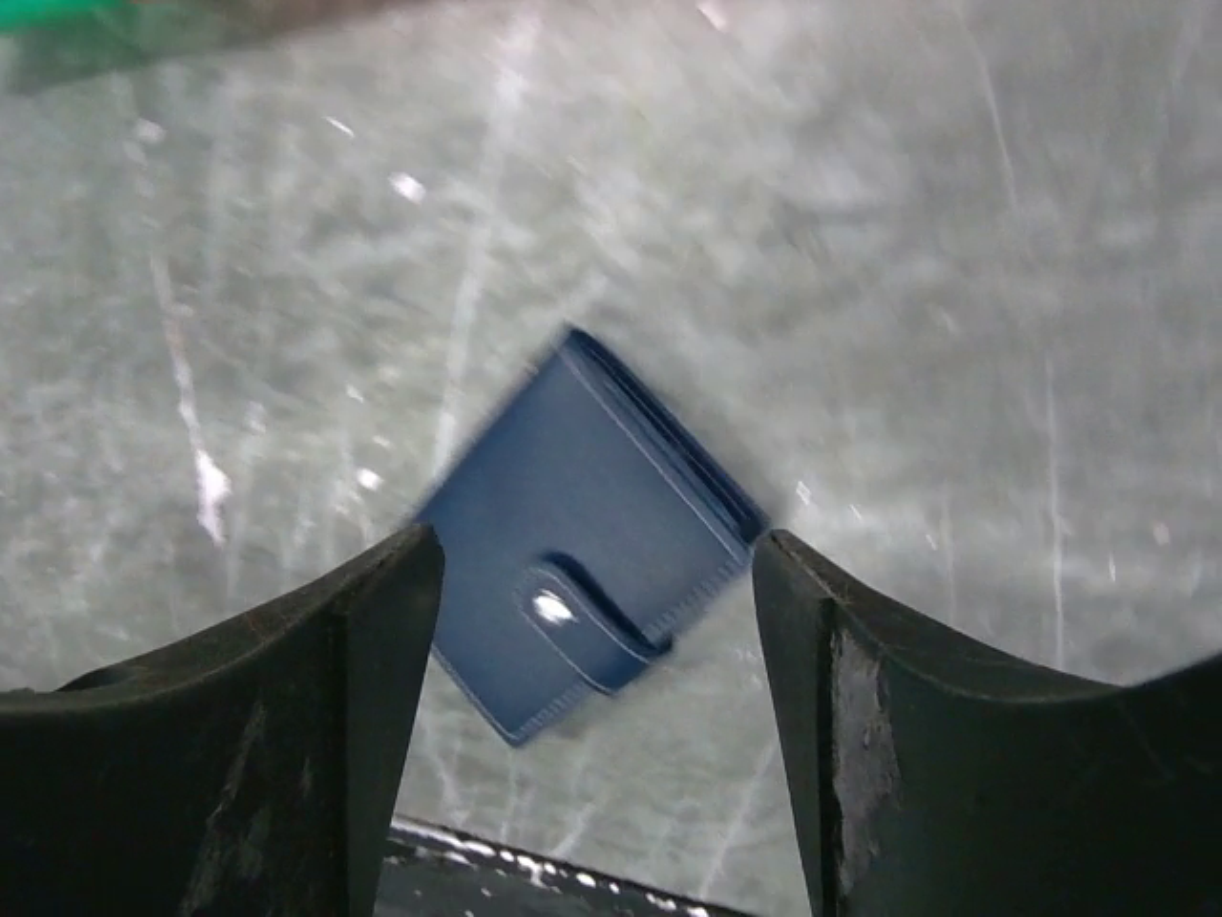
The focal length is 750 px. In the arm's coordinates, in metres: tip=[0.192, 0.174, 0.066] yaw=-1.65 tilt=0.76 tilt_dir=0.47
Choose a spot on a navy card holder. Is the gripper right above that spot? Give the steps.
Navy card holder: at (592, 530)
Going straight down, the gripper lands at: (684, 485)
Error right in the image ≈ -0.024 m
Error up in the image ≈ -0.015 m
Image right, in the arm's axes = (cos(yaw), sin(yaw)) = (cos(-1.65), sin(-1.65)) = (-0.079, -0.997)
Image up, in the arm's axes = (-sin(yaw), cos(yaw)) = (0.997, -0.079)
Move = error right · image right + error up · image up = -0.024 · (-0.079, -0.997) + (-0.015) · (0.997, -0.079) = (-0.013, 0.025) m
New position = tip + move = (0.192, 0.174) + (-0.013, 0.025) = (0.179, 0.199) m
Length of the move = √((-0.013)² + 0.025²) = 0.028 m
Lined up (within 0.02 m)? 0.028 ≥ 0.02, so no
